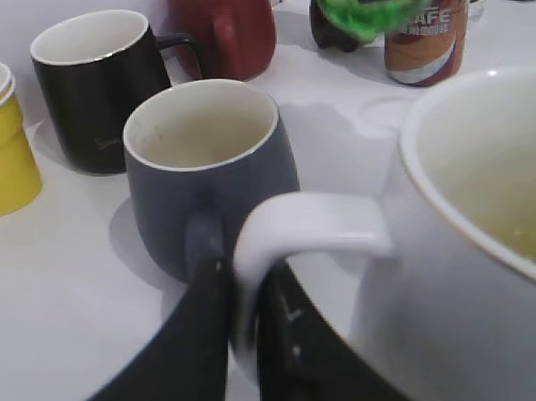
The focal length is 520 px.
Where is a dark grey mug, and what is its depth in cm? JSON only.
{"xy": [209, 169], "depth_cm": 23.2}
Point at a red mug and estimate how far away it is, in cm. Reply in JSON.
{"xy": [220, 16], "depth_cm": 40.2}
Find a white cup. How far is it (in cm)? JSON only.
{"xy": [467, 271], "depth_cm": 8.4}
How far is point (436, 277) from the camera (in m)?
0.090
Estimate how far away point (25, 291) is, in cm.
29.6
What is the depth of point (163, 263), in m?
0.270
